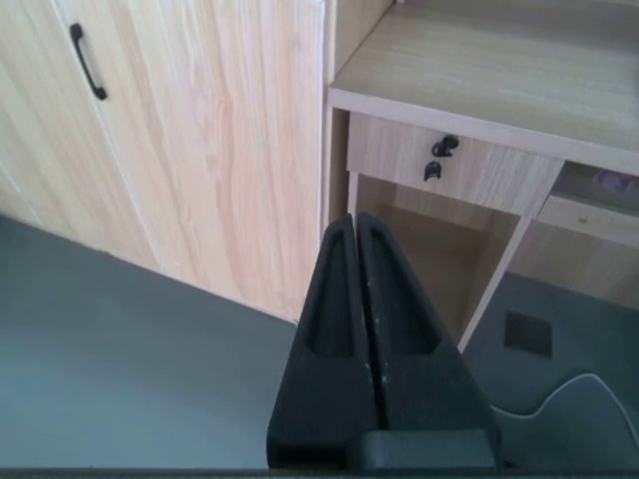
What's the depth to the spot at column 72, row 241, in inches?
47.6 in
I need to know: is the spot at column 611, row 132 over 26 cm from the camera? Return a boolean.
true
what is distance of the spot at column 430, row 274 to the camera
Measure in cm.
107.0 cm
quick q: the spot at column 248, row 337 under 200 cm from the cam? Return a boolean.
true
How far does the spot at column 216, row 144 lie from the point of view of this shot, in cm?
73.5 cm
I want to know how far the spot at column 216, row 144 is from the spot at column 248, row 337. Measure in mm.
509 mm
